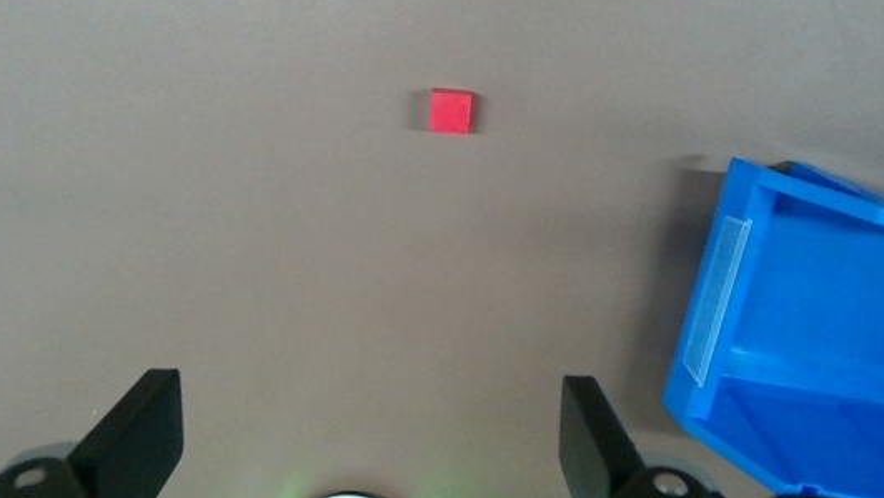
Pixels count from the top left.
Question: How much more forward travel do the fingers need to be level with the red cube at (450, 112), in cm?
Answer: 40.8 cm

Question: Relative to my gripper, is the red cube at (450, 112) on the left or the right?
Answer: right

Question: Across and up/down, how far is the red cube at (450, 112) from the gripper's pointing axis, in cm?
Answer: 4.2 cm to the right / 7.9 cm up

